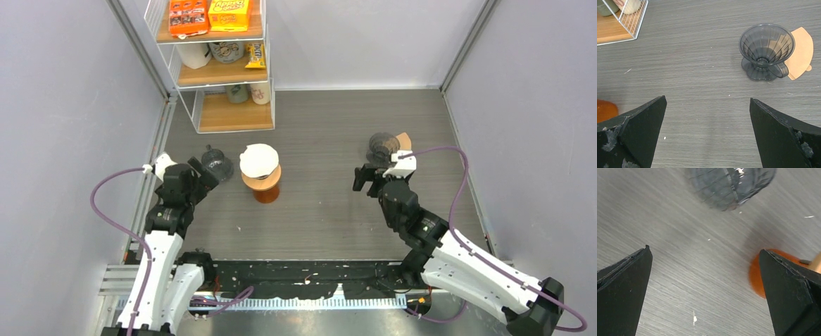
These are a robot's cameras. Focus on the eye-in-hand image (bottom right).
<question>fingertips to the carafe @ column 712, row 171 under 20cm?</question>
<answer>Yep.</answer>
